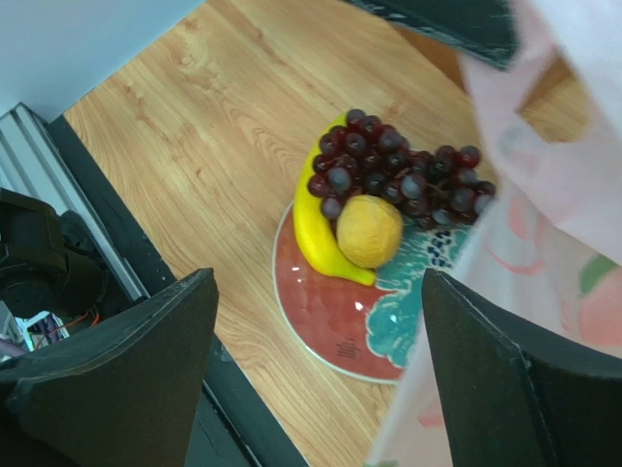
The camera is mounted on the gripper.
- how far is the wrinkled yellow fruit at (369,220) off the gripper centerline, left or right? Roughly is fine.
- For the wrinkled yellow fruit at (369,220): 41 millimeters to the right.
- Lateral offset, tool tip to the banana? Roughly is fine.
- For the banana: 4 millimeters to the left.
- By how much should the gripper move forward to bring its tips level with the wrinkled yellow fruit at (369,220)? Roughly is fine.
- The wrinkled yellow fruit at (369,220): 158 millimeters.
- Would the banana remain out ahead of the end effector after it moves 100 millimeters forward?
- yes
